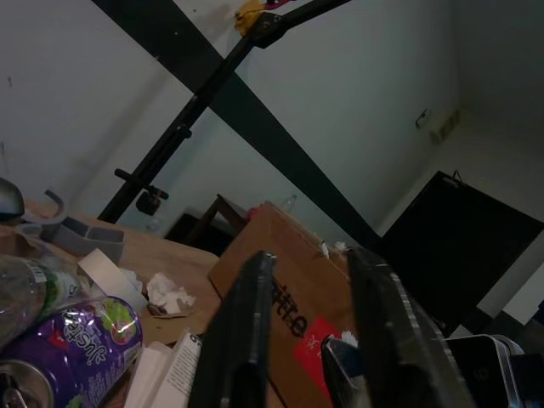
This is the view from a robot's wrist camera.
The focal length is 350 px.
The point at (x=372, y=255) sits 97 mm from the camera.
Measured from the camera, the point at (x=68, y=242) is 394 mm away.
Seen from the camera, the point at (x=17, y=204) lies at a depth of 374 mm.
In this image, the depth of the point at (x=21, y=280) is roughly 197 mm.
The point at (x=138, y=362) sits 294 mm from the camera.
